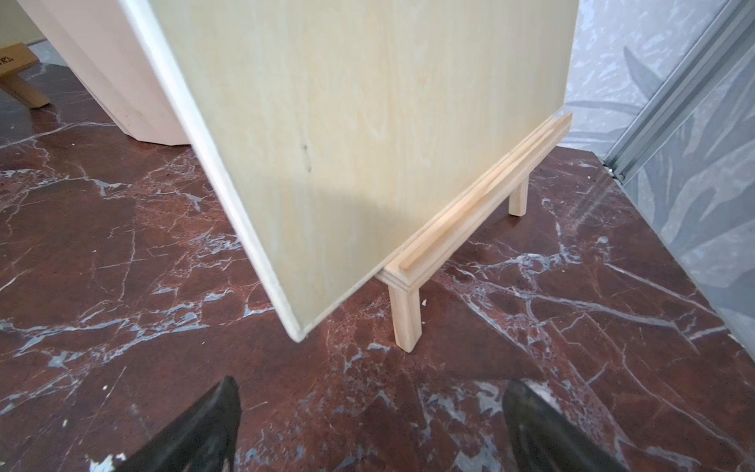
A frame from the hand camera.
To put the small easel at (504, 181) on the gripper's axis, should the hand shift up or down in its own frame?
Up.
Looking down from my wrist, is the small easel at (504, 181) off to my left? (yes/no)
No.
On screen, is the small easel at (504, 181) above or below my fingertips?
Above.
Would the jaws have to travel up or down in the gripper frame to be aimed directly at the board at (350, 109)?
Up.
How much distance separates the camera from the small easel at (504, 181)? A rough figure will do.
About 16 centimeters.
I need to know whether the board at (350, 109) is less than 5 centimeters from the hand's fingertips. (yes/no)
No.
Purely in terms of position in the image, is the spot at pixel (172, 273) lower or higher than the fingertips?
Higher.
